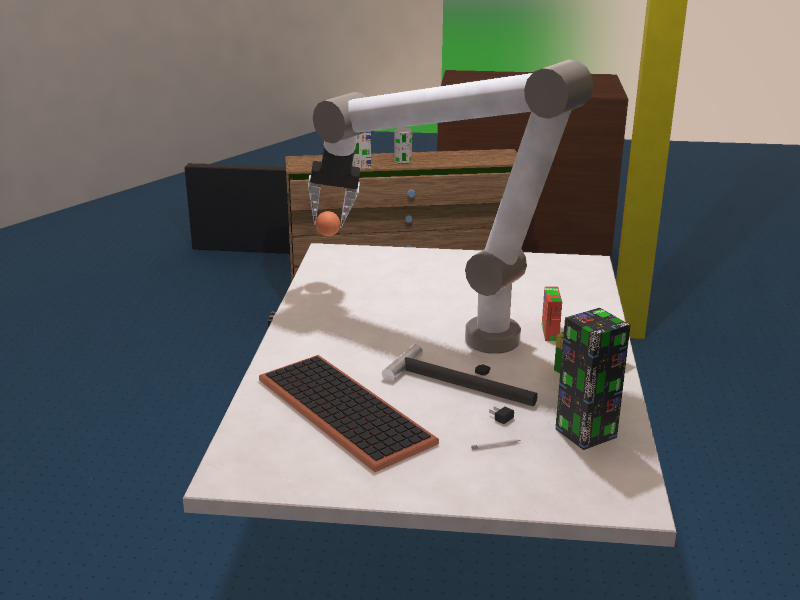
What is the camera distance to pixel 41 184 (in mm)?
4722

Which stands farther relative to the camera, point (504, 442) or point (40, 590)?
point (40, 590)

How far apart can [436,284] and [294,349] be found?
0.421 metres

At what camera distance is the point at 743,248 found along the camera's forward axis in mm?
4415

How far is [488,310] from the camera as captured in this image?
1.832 metres

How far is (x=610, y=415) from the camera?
1554 mm

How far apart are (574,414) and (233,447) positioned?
557 millimetres

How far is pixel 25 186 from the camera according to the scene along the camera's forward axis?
4.655 m

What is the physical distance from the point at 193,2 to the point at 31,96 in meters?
1.087

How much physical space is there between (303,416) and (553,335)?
54.6cm

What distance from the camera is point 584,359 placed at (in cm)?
149.8

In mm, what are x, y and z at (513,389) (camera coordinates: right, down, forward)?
(199, 157, 1679)

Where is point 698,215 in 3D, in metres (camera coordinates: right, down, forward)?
(1.501, -0.425, 4.809)

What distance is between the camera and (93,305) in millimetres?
3843

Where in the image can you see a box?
[551, 313]

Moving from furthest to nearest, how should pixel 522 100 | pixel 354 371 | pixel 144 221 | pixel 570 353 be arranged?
1. pixel 144 221
2. pixel 354 371
3. pixel 522 100
4. pixel 570 353

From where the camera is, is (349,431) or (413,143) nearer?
(349,431)

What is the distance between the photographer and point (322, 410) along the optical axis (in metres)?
1.628
